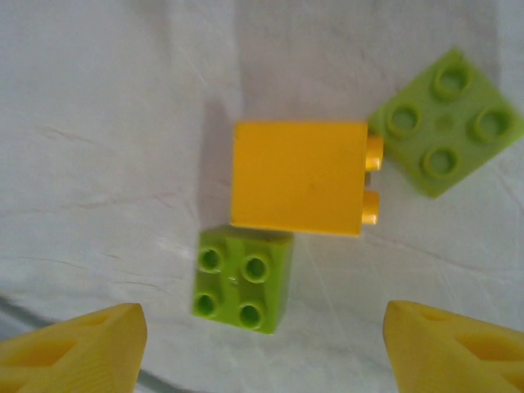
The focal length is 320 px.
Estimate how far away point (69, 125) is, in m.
0.154
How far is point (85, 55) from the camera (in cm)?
15.0
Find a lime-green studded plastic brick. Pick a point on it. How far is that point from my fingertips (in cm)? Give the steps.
Where the fingertips would meet: at (263, 318), depth ≈ 9.3 cm
Lime-green studded plastic brick: at (450, 120), depth ≈ 9.1 cm
Forward = object depth − fingertip depth = 9.1 − 9.3 = -0.2 cm
Right of the fingertips ≈ 5.3 cm
Down from the fingertips ≈ -5.7 cm
Total distance = √(forward² + right² + down²) = √((-0.2)² + 5.3² + (-5.7)²) = 7.8 cm
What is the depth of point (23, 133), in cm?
16.2
